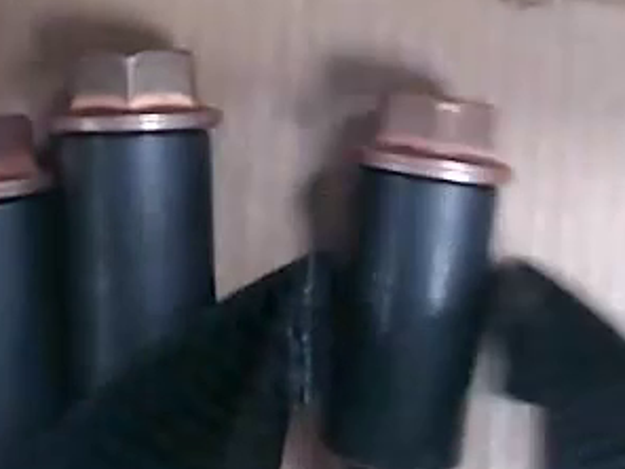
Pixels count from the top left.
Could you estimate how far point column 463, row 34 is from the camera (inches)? 4.5
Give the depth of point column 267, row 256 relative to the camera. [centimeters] 11.9
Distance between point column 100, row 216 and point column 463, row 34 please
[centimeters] 4.8
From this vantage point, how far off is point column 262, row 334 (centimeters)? 10.6
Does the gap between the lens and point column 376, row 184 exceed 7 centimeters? yep
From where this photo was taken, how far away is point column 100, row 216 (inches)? 4.1
